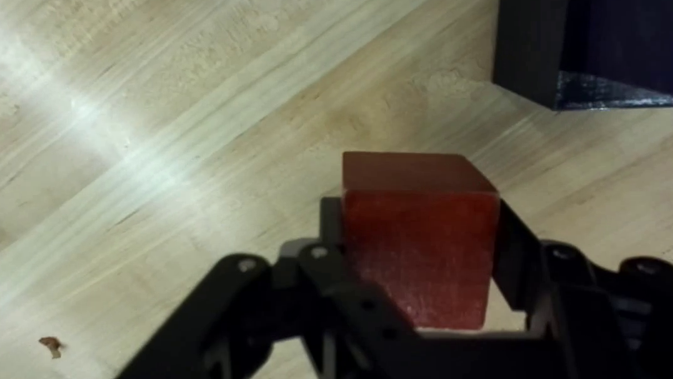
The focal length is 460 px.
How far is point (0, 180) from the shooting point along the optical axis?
25.6cm

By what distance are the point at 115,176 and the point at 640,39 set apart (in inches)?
9.73

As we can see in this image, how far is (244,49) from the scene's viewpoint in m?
0.228

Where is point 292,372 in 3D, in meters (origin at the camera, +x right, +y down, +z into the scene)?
(-0.029, 0.120, 0.305)

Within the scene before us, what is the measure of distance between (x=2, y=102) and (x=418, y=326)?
0.239 m

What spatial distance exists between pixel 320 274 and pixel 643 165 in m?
0.219

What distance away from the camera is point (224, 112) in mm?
241

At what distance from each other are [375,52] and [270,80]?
5.6 centimetres

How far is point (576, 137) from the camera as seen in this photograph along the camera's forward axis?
9.57 inches

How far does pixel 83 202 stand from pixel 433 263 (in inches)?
8.21

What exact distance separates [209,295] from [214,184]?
0.160 meters

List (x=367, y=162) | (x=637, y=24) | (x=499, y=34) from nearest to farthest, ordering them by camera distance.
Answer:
(x=637, y=24) → (x=367, y=162) → (x=499, y=34)

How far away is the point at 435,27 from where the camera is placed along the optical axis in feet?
0.733

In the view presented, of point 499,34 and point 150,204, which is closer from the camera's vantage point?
point 499,34

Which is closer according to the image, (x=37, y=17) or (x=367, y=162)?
(x=367, y=162)

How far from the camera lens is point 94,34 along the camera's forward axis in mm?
226

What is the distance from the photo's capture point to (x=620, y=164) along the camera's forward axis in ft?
0.814

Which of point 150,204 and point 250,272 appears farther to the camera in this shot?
point 150,204

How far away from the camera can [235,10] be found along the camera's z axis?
0.222 meters

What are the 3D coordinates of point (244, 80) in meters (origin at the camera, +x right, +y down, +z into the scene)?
(-0.047, -0.056, 0.234)

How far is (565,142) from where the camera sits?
0.801 ft

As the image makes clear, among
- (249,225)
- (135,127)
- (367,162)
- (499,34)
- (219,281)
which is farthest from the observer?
(249,225)

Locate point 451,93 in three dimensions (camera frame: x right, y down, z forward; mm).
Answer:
(59, -50, 235)
